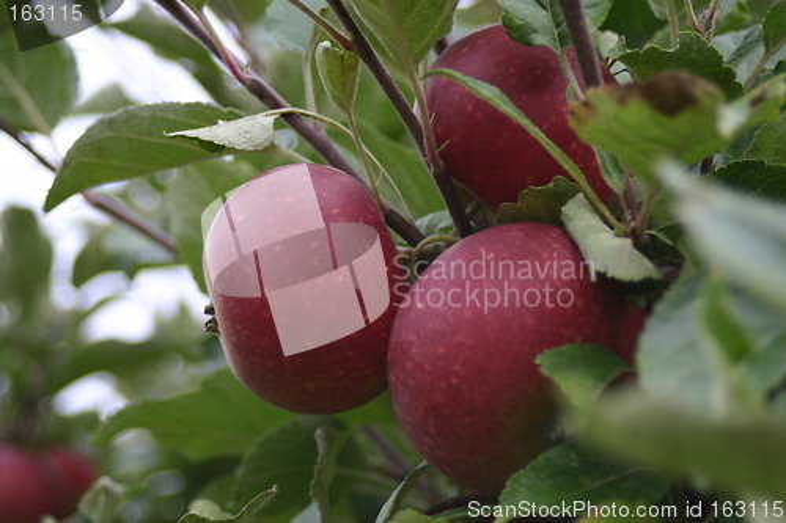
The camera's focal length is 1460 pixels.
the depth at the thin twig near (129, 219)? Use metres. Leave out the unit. 0.593
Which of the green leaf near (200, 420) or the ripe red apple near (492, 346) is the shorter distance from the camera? ripe red apple
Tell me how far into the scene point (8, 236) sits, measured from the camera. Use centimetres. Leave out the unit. 79.7
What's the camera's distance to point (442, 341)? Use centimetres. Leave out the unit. 37.6
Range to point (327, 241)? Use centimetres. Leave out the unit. 40.3
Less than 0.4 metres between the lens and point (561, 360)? yes
